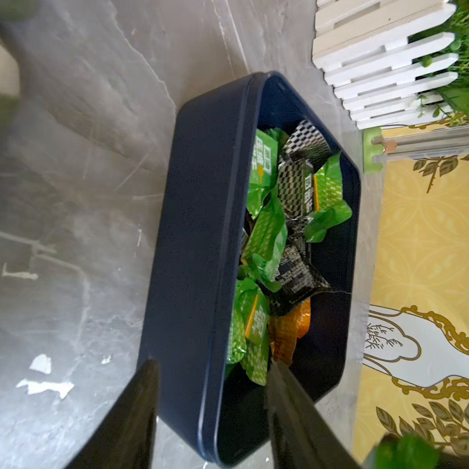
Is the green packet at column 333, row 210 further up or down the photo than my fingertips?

up

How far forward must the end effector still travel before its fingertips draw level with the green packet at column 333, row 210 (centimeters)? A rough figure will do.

13 cm

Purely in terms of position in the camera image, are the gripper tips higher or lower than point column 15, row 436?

higher

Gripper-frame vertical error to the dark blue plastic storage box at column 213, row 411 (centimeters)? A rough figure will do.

down by 3 cm

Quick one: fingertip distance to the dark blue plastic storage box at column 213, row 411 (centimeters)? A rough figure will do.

3 cm

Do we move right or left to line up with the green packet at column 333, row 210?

right

